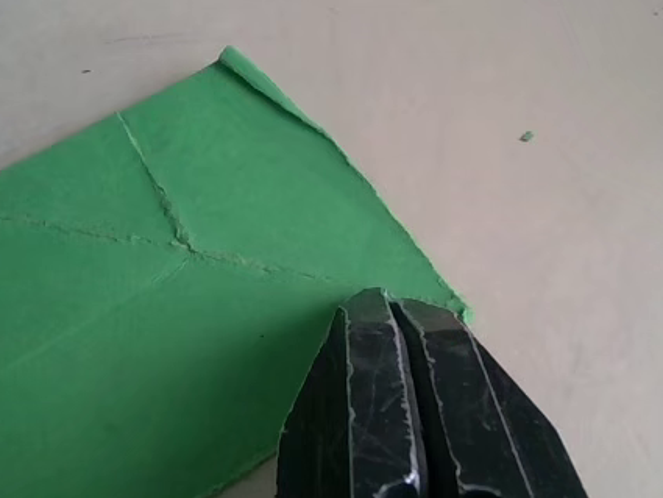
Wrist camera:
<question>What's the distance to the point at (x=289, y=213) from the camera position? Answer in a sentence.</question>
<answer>From where the picture was taken, the point at (x=289, y=213) is about 11.8 centimetres away.</answer>
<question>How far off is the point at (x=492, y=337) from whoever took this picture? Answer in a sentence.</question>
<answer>From the lens, the point at (x=492, y=337) is about 10.7 centimetres away.</answer>
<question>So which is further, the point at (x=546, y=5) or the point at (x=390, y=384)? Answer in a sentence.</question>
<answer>In terms of distance to the camera, between the point at (x=546, y=5) and the point at (x=390, y=384) the larger belongs to the point at (x=546, y=5).</answer>
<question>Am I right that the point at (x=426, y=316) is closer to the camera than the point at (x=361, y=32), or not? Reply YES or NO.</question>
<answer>YES</answer>
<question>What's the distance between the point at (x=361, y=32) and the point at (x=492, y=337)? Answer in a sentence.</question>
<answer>Measured in 3D, the distance from the point at (x=361, y=32) to the point at (x=492, y=337) is 7.9 centimetres.</answer>
